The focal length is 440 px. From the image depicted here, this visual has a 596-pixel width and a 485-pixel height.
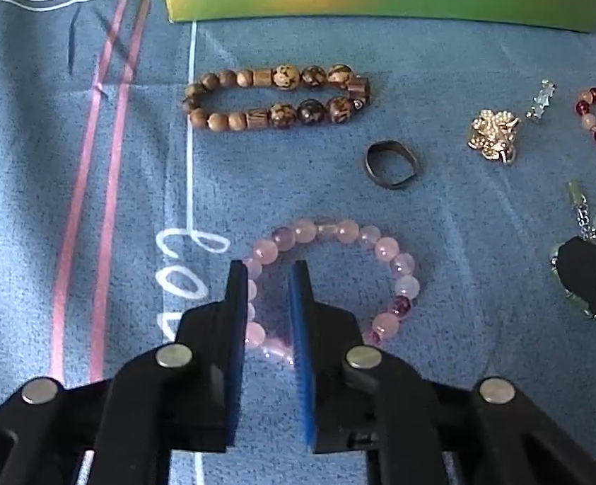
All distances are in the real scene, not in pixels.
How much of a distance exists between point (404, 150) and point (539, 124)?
0.256ft

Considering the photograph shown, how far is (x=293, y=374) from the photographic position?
13.0 cm

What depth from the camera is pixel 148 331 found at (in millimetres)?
132

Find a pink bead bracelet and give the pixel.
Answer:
(334, 280)

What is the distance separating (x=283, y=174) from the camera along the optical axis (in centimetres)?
16.1

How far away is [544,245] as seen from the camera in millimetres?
151

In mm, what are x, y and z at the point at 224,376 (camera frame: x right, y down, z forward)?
(-13, 26, 79)

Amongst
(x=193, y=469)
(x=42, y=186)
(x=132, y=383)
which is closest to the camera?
(x=132, y=383)

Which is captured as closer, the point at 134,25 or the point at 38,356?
the point at 38,356

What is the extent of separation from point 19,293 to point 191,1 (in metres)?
0.159

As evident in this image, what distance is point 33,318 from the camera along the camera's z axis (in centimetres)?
13.0

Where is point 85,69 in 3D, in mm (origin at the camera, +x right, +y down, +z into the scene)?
(-105, -82, 184)

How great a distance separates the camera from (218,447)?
0.072 meters

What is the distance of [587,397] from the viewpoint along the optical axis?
0.124 m

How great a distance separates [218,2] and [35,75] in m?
0.103

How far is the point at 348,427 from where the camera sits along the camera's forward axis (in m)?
0.074

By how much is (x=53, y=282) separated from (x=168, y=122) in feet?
0.268

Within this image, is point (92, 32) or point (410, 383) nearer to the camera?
point (410, 383)
